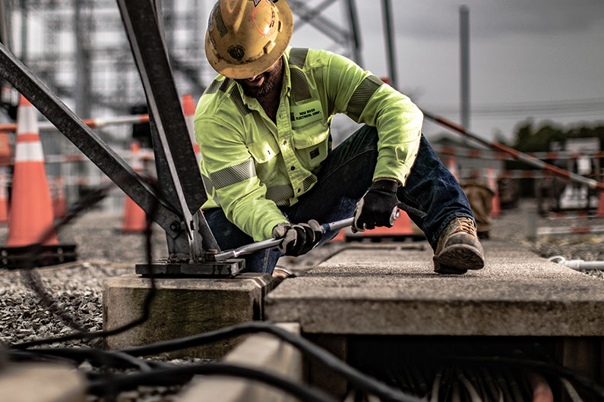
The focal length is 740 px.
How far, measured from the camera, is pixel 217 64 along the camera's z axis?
9.99ft

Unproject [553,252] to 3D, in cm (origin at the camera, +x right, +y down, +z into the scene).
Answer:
(192, 39, 590)

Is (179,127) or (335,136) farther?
(335,136)

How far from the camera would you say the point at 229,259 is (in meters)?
2.65

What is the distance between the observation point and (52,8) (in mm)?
26627

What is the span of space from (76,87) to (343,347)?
52.6ft

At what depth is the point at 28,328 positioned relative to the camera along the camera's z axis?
2.90 meters

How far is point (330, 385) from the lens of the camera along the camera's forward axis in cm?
219

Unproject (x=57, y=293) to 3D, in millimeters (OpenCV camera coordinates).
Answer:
(-1230, 469, 3688)

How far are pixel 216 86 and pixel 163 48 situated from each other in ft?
3.76

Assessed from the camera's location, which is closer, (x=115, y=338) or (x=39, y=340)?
(x=39, y=340)

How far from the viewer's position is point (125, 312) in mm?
2496

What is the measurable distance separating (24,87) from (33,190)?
9.79ft

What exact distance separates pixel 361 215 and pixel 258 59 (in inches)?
29.8

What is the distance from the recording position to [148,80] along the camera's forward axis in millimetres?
2292

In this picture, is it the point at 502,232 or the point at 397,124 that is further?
the point at 502,232

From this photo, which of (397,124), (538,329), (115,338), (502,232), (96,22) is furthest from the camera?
(96,22)

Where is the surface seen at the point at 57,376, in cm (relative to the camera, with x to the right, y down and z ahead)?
(-44, 32, 133)

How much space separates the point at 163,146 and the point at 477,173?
18.8 metres

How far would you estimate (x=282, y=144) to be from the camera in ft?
10.9

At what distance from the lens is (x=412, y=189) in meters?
3.15

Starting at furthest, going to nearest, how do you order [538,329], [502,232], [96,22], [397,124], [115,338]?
[96,22] → [502,232] → [397,124] → [115,338] → [538,329]

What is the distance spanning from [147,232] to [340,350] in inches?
26.5
